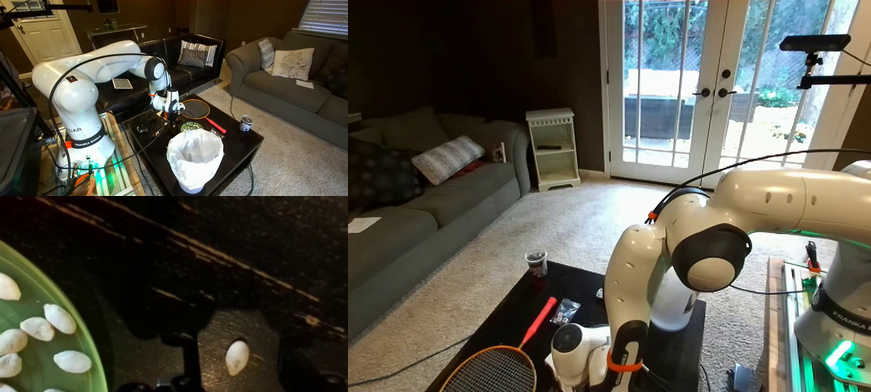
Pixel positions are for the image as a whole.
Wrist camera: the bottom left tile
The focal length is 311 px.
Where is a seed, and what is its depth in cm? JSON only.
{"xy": [237, 356], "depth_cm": 17.2}
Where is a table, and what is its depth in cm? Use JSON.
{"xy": [229, 228], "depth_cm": 15.0}
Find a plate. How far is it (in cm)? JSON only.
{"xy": [33, 372], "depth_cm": 17.4}
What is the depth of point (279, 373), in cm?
17.4
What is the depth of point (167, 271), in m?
0.158
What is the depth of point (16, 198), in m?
0.148
